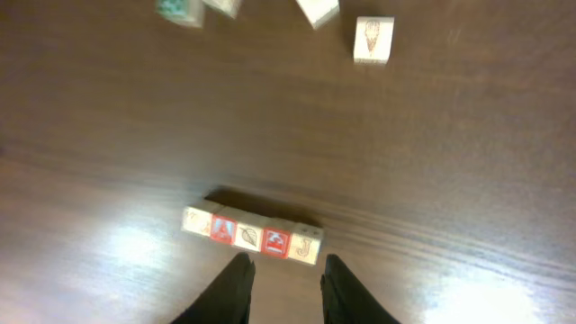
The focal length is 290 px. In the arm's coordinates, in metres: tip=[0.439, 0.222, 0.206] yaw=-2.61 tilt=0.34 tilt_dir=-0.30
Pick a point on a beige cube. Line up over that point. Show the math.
Beige cube: pixel (374, 27)
Going straight down, the gripper lands at: (334, 158)
Gap right in the picture ≈ 0.032 m
Gap up in the picture ≈ 0.119 m
Picture right, in the arm's axes = (cos(yaw), sin(yaw)) = (cos(-2.61), sin(-2.61)) = (-0.862, -0.507)
Picture up, in the arm's axes = (-sin(yaw), cos(yaw)) = (0.507, -0.862)
Move = gap right × picture right + gap up × picture up = 0.032 × (-0.862, -0.507) + 0.119 × (0.507, -0.862) = (0.033, -0.119) m
Goal = tip + move = (0.439, 0.222) + (0.033, -0.119) = (0.472, 0.103) m
Distance to move = √(0.033² + (-0.119)²) = 0.123 m
Lined up already (within 0.02 m)? 0.123 ≥ 0.02, so no
